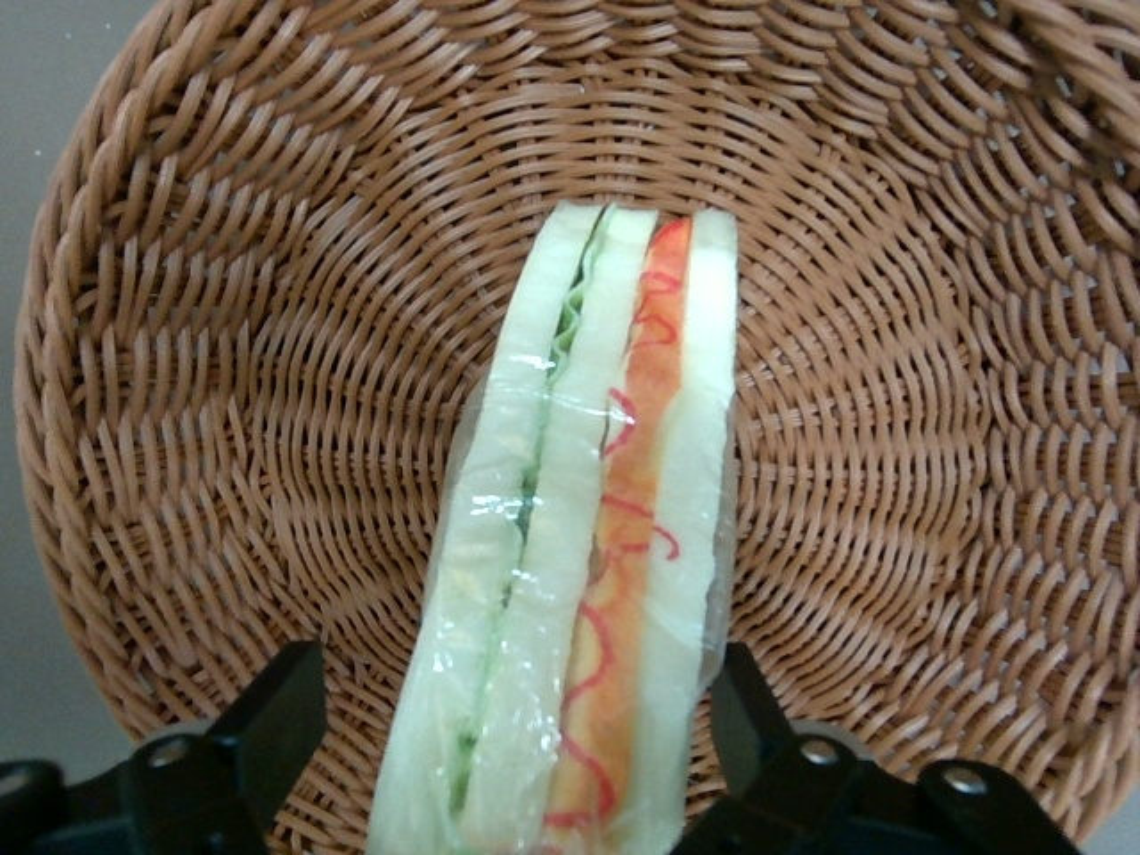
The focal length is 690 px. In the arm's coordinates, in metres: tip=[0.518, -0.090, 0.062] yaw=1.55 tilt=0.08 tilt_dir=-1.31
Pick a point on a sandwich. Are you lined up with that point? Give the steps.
Sandwich: at (586, 553)
Going straight down, the gripper lands at: (546, 575)
Offset right in the picture ≈ 0.017 m
Offset up in the picture ≈ 0.038 m
Picture right, in the arm's axes = (cos(yaw), sin(yaw)) = (cos(1.55), sin(1.55)) = (0.021, 1.000)
Picture up, in the arm's axes = (-sin(yaw), cos(yaw)) = (-1.000, 0.021)
Move = offset right * picture right + offset up * picture up = 0.017 * (0.021, 1.000) + 0.038 * (-1.000, 0.021) = (-0.038, 0.018) m
Target = tip + move = (0.518, -0.090) + (-0.038, 0.018) = (0.480, -0.072) m
Length of the move = sqrt((-0.038)^2 + 0.018^2) = 0.042 m
Lined up (within 0.02 m)? 0.042 >= 0.02, so no
